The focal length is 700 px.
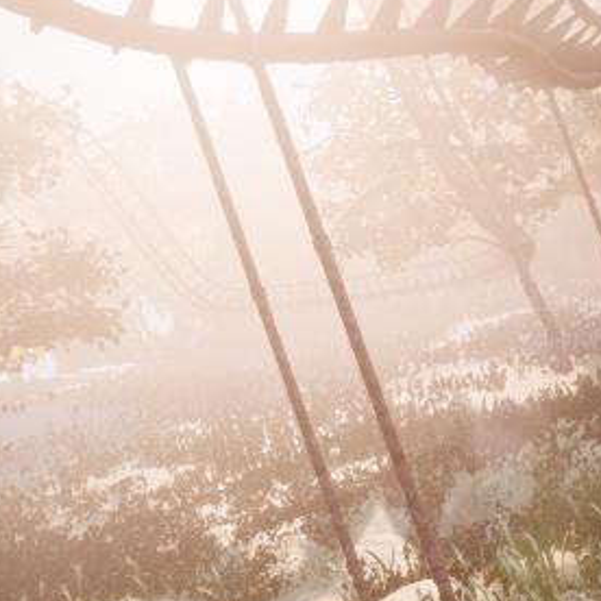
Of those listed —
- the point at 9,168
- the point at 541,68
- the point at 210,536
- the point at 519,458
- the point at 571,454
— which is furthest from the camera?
the point at 9,168

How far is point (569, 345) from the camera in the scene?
33999 millimetres

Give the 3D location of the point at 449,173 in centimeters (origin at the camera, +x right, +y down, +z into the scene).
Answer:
(578, -486, 2596)

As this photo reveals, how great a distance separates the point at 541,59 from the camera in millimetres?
12542

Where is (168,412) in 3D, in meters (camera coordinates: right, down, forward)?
(-6.92, 6.28, 41.04)

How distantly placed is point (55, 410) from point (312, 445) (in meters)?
46.4

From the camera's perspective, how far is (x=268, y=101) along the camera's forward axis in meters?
8.43

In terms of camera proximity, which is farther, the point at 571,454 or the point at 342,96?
the point at 342,96

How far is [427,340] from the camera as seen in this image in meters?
50.2

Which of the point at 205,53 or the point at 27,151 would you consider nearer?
the point at 205,53

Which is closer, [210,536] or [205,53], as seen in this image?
[205,53]

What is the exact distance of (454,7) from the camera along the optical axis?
90.9ft

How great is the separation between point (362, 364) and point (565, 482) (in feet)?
32.2

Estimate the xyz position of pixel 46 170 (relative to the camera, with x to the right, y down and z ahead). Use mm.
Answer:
(-9390, -4995, 29493)

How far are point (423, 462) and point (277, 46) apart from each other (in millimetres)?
12295

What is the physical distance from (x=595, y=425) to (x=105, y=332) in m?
18.6

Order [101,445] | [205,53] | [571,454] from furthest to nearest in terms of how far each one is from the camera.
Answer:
1. [101,445]
2. [571,454]
3. [205,53]

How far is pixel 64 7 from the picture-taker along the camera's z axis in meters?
8.67

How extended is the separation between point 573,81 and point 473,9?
4.45m

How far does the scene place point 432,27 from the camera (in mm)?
10804

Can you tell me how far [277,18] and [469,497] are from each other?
11474 millimetres

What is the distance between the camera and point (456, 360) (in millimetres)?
36880

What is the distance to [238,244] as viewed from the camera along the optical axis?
33.3ft
